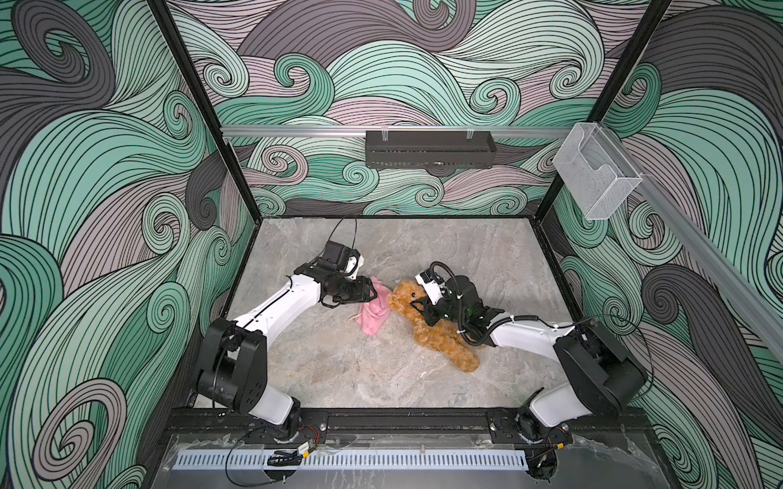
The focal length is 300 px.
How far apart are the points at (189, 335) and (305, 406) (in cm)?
39.5
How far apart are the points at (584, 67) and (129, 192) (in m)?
1.204
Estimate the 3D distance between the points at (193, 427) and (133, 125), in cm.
74.8
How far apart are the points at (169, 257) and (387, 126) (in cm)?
73.3
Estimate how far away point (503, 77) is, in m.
0.860
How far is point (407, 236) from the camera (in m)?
1.172
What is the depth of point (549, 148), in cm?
103.4
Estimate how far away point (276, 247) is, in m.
1.130
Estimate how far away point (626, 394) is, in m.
0.435
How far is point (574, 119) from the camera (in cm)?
95.5
